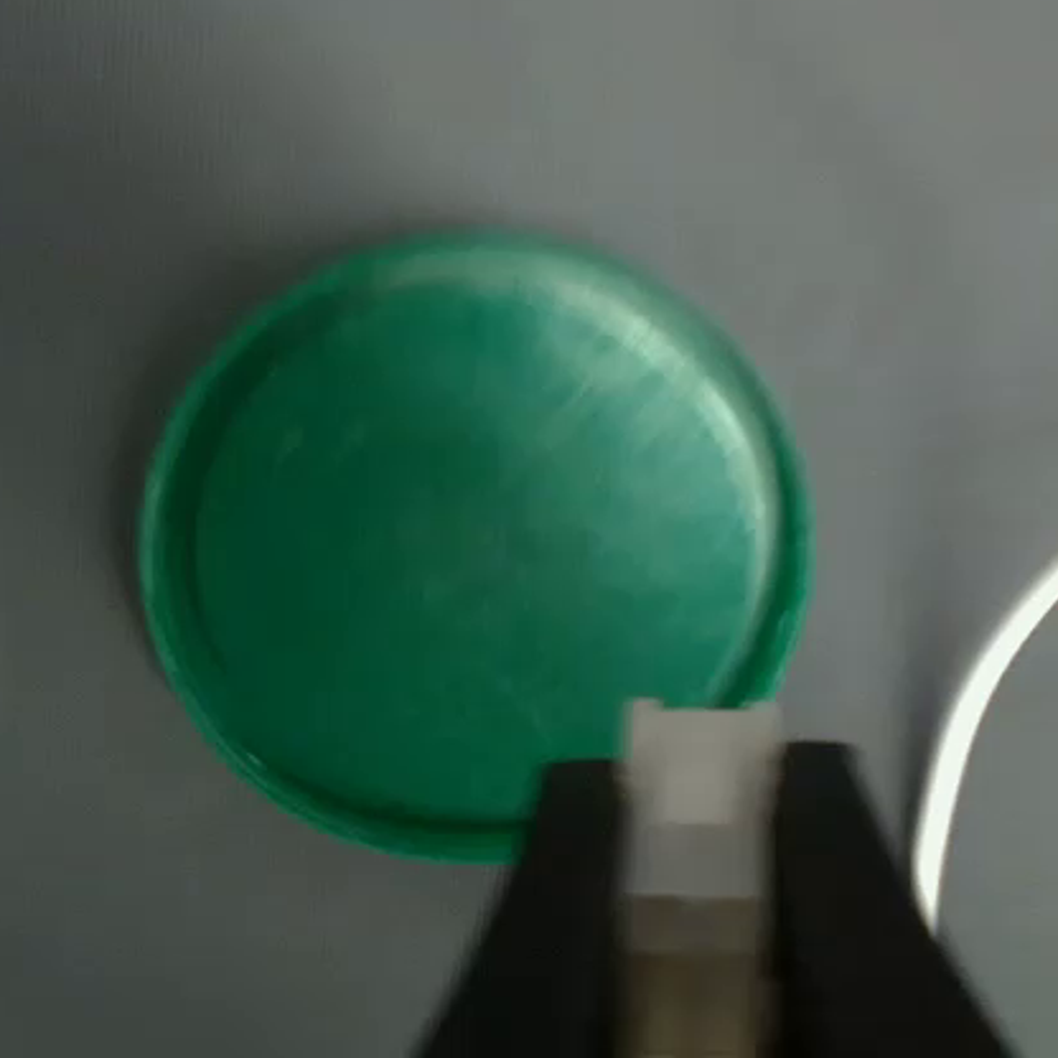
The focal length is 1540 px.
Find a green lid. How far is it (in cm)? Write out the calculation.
Location: (466, 540)
Edge pixels: (189, 707), (743, 359)
Apparent size = √((743 − 189)² + (707 − 359)²) = 654 px
True size ≈ 8.6 cm
Depth = focal length × true size / apparent size = 1540 × 8.6 / 654 = 20.3 cm
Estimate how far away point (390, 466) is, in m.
0.202
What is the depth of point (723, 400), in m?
0.204
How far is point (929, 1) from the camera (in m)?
0.196
